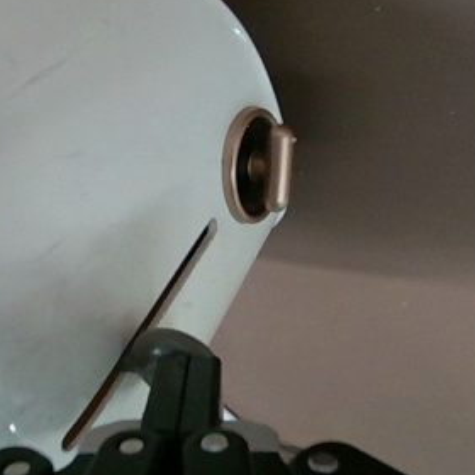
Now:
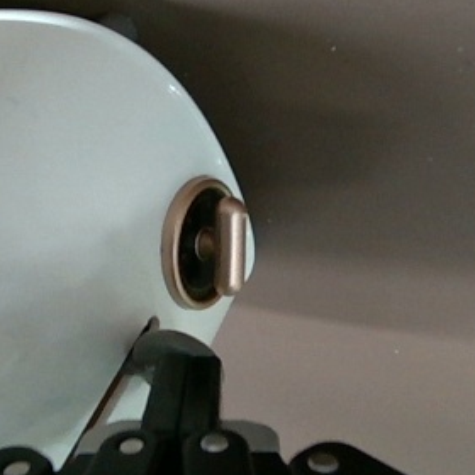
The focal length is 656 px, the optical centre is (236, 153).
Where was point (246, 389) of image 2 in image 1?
[257, 349]
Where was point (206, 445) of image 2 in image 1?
on the gripper
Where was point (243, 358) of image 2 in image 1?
[258, 311]
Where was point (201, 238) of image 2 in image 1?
[253, 160]
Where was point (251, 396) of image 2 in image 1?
[260, 360]
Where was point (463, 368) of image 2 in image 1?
[465, 317]
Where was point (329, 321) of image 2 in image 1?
[346, 272]
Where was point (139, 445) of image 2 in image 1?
on the gripper
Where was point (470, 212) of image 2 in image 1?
out of view
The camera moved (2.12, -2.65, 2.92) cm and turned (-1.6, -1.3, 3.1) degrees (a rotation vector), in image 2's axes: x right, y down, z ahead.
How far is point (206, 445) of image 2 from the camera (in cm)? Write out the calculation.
In image 1: it moves with the camera, so can't triangulate
Depth by eye ≈ 10.9 cm
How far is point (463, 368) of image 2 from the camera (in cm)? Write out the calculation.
In image 1: (465, 317)
Lens distortion: small
Without the rotation = (465, 317) rotated by (1.6, 1.3, -3.1) degrees = (488, 286)
Parallax in y = 286 - 368 = -82 px
Pixels from centre = 286 - 153 = 133 px
Depth = (focal length · move down - pixels from centre · move ahead) / parallax = (656 · (-2.65) - 133 · 2.92) / (-82) = (-1738.4 - 388.36) / (-82) = -2126.76 / (-82) = 25.9 cm
